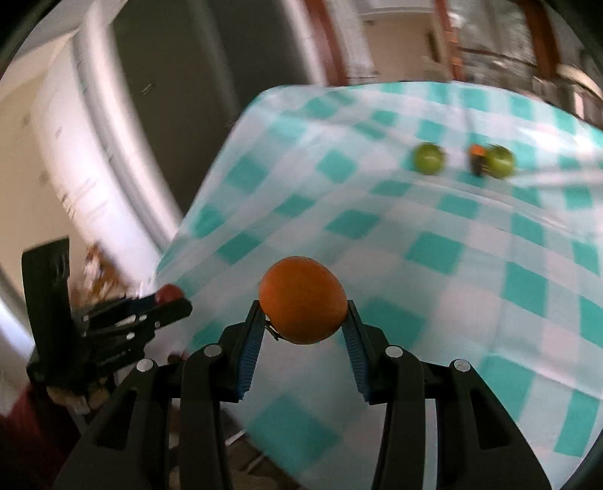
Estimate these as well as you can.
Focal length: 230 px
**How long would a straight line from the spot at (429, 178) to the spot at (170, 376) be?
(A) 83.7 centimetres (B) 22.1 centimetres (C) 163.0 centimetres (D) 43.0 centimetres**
(D)

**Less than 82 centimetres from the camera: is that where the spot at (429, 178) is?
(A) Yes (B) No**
(A)

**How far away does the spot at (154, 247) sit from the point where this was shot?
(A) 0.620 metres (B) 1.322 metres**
(B)

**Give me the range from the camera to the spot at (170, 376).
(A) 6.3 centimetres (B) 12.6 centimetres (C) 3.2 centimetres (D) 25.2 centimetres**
(A)

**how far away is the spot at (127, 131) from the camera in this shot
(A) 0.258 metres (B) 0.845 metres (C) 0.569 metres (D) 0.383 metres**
(B)

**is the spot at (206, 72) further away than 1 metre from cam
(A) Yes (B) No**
(B)

